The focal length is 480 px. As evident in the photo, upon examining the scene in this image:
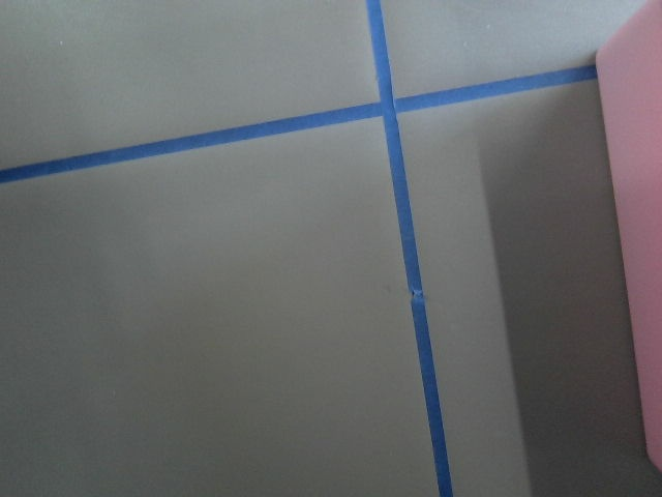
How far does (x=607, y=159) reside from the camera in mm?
339

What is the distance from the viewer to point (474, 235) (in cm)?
34.9

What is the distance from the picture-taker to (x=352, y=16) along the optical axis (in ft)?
1.127

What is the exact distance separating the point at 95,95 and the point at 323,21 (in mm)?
178

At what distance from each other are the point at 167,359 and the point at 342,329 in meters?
0.138

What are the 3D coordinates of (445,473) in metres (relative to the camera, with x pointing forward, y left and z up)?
(0.362, -0.086, -0.167)

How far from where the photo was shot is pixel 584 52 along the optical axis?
13.17 inches

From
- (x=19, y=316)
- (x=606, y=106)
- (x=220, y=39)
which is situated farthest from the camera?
(x=19, y=316)

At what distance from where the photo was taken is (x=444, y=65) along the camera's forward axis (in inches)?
13.45

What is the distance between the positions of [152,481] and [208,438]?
59mm

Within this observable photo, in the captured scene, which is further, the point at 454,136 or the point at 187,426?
the point at 187,426

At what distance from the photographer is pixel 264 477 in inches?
14.65

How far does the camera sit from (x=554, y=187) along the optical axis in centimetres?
34.2

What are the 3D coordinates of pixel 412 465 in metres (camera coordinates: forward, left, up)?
(0.363, -0.061, -0.162)

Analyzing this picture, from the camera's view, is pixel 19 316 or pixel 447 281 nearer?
pixel 447 281

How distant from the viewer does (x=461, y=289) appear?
35.2 cm

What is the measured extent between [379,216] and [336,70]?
0.359 feet

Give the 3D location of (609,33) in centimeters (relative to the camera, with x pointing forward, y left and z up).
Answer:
(33.3, -19.3, 15.1)

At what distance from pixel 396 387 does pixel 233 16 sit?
11.75 inches

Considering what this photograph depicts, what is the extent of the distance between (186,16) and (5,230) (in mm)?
216

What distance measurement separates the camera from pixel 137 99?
0.359 metres

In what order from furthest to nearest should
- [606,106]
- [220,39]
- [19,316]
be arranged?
[19,316]
[220,39]
[606,106]

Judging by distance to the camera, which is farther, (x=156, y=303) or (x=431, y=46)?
(x=156, y=303)
